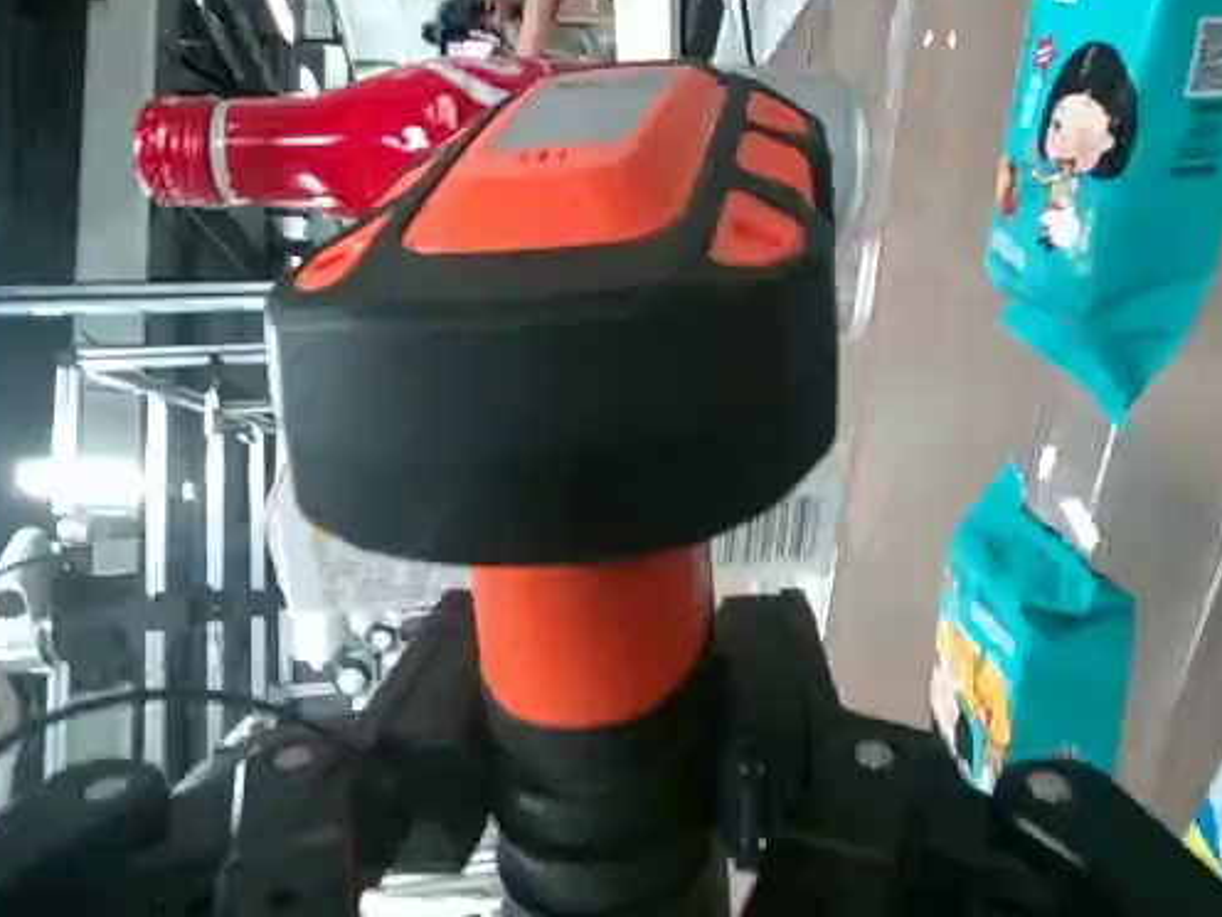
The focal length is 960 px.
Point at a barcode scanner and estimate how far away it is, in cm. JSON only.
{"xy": [555, 373], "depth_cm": 7.6}
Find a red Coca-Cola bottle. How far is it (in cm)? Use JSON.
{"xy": [328, 151], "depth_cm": 24.2}
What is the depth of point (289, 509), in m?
0.245
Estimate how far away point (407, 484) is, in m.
0.079
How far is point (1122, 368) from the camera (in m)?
0.211
